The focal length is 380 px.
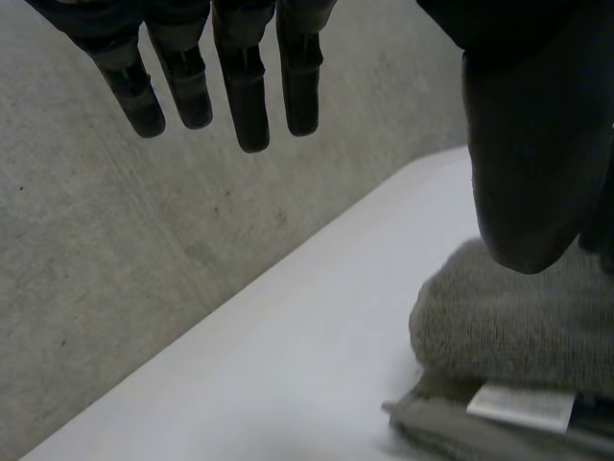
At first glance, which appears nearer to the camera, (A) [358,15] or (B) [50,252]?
(B) [50,252]

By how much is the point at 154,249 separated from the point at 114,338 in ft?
0.50

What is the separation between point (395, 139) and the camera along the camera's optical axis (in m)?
0.98

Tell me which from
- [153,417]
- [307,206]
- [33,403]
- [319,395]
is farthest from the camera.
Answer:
[307,206]

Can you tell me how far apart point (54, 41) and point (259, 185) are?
1.280 feet

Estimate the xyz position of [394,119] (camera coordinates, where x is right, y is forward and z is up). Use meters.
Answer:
(0.227, 0.985, 0.299)

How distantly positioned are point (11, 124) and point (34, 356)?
1.075 feet

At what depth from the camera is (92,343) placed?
0.57 meters

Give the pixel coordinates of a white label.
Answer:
(523, 405)

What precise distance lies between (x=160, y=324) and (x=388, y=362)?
0.43m

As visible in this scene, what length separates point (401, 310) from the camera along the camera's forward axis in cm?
39.2

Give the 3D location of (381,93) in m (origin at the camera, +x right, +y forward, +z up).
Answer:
(0.188, 0.960, 0.358)

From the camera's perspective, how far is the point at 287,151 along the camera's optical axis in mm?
787

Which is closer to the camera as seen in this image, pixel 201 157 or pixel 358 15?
pixel 201 157

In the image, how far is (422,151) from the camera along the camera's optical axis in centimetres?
104.4

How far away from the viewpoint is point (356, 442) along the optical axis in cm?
27.0

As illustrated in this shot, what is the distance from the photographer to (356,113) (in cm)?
90.6

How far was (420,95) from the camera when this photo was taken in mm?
1053
